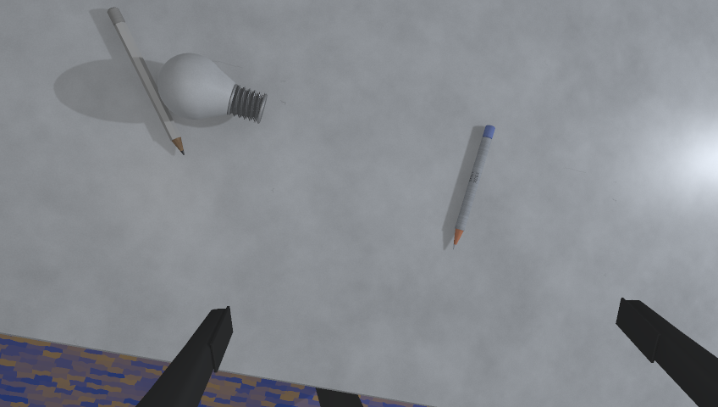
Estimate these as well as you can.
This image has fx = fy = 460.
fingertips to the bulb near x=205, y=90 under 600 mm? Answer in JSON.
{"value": true}
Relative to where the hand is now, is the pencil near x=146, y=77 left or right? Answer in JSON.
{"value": "left"}
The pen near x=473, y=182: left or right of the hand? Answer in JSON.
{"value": "right"}
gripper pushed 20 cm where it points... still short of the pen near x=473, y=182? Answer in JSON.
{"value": true}
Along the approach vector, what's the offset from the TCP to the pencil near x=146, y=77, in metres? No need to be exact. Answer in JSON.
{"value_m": 0.29}
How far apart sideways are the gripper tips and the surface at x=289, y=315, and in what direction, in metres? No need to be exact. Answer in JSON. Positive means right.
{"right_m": -0.07}
